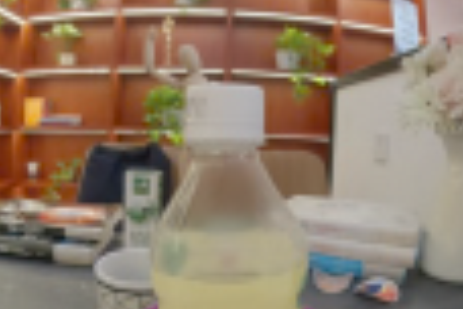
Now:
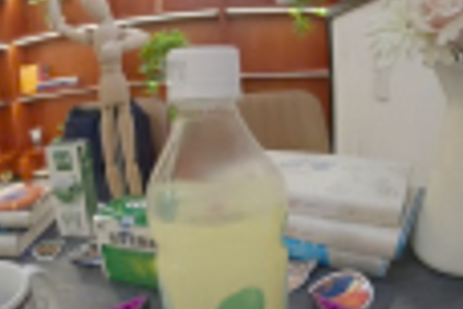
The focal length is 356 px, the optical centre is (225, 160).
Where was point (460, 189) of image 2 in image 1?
[457, 219]
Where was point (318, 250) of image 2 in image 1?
[355, 265]
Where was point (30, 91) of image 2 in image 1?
[33, 124]
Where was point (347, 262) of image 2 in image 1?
[376, 273]
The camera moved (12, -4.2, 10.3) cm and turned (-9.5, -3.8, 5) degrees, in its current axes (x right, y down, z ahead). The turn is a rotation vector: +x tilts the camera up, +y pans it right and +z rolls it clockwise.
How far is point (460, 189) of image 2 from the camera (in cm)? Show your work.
Match in image 1: (457, 219)
Lens distortion: too large to triangulate
Depth ~ 28.6 cm
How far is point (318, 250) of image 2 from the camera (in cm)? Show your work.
Match in image 1: (355, 265)
Lens distortion: too large to triangulate
Depth ~ 35.4 cm
